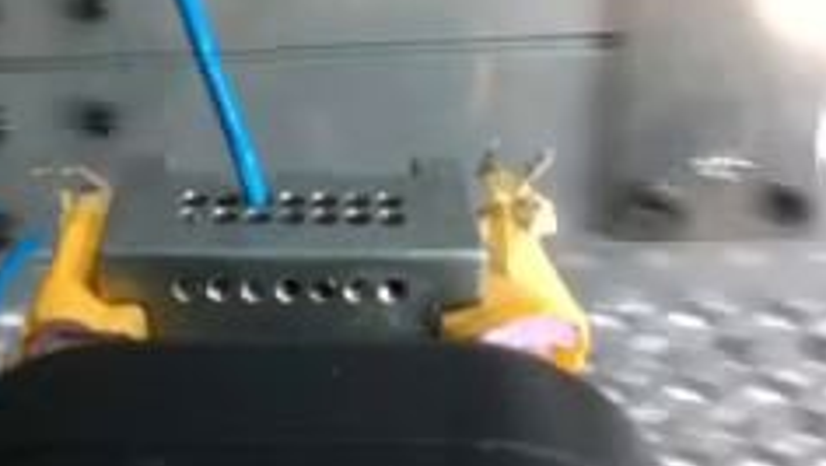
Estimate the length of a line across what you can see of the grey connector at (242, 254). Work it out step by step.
Real size ≈ 4.2 cm
Opposite edges: (106, 260), (480, 245)
Size in the image = √((480 − 106)² + (260 − 245)²) = 374 px
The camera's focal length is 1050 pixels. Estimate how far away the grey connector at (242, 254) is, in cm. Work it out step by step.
Distance = focal length × real size ÷ size in the image = 1050 × 4.2 ÷ 374 = 11.8 cm
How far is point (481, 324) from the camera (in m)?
0.116
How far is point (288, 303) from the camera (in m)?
0.119
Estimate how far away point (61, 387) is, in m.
0.086
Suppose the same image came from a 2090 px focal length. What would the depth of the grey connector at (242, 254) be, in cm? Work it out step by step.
Distance = focal length × real size ÷ size in the image = 2090 × 4.2 ÷ 374 = 23.5 cm
